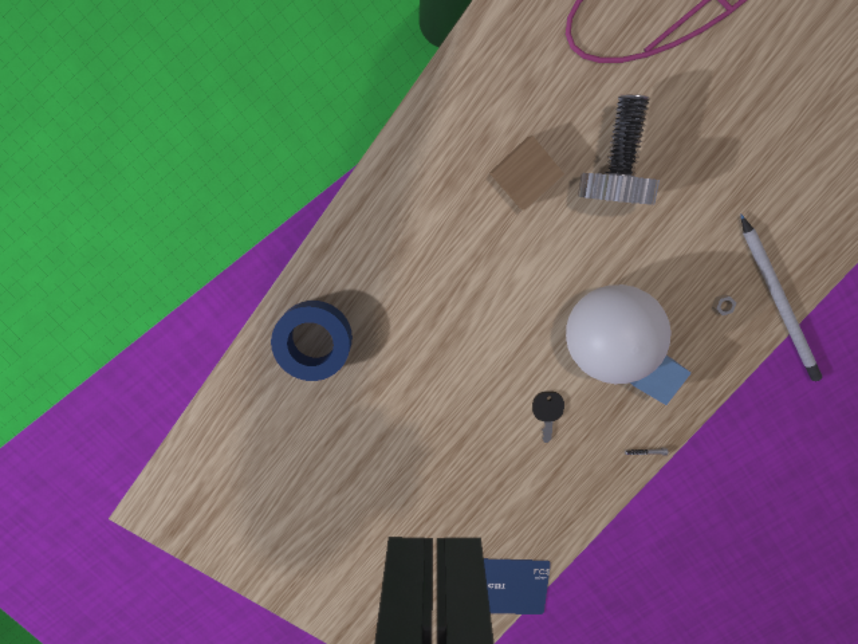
**Question:** To line the hand up with the block located at (527, 172), how far left or right, and how far up or down? Reply in plain English.
**Answer:** Jog 5.9 cm to the right and 9.4 cm up.

**Question:** To line the hand up with the nut, how far left or right, and how far up or down? Reply in plain English.
**Answer:** Jog 20.4 cm to the right and 0.5 cm up.

**Question:** To line the hand up with the bolt located at (622, 158), how far left or right, and how far up or down? Reply in plain English.
**Answer:** Jog 11.7 cm to the right and 10.2 cm up.

**Question:** How much higher or lower than the tool line is the spot at (632, 328), as seen by the wrist camera? Reply in plain English.
**Answer:** 0.2 cm up in the wrist view.

**Question:** In 3D, how far are the fingertips from the roll of tape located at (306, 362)? Reply in plain English.
**Answer:** The fingertips are 27.3 cm from the roll of tape.

